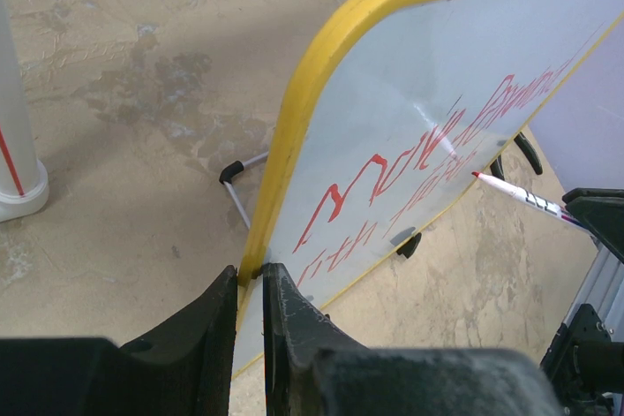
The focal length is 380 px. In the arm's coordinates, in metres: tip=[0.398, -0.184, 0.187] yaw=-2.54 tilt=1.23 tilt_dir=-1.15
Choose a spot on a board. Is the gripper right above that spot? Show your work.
Board: at (431, 69)
Going straight down, the gripper lands at: (256, 269)
Error right in the picture ≈ 0.027 m
Error up in the picture ≈ 0.053 m
Picture right, in the arm's axes = (cos(yaw), sin(yaw)) = (cos(-2.54), sin(-2.54)) = (-0.824, -0.566)
Picture up, in the arm's axes = (-sin(yaw), cos(yaw)) = (0.566, -0.824)
Move = error right · picture right + error up · picture up = 0.027 · (-0.824, -0.566) + 0.053 · (0.566, -0.824) = (0.008, -0.059) m
New position = tip + move = (0.398, -0.184) + (0.008, -0.059) = (0.406, -0.243) m
Distance to move = √(0.008² + (-0.059)²) = 0.060 m
Lined up (within 0.02 m)? 0.060 ≥ 0.02, so no
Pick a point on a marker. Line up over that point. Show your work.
Marker: at (542, 204)
Going straight down, the gripper lands at: (256, 269)
Error right in the picture ≈ 0.243 m
Error up in the picture ≈ 0.071 m
Picture right, in the arm's axes = (cos(yaw), sin(yaw)) = (cos(-2.54), sin(-2.54)) = (-0.824, -0.566)
Picture up, in the arm's axes = (-sin(yaw), cos(yaw)) = (0.566, -0.824)
Move = error right · picture right + error up · picture up = 0.243 · (-0.824, -0.566) + 0.071 · (0.566, -0.824) = (-0.160, -0.196) m
New position = tip + move = (0.398, -0.184) + (-0.160, -0.196) = (0.238, -0.380) m
Distance to move = √((-0.160)² + (-0.196)²) = 0.253 m
Lined up before moving (within 0.02 m)? 0.253 ≥ 0.02, so no
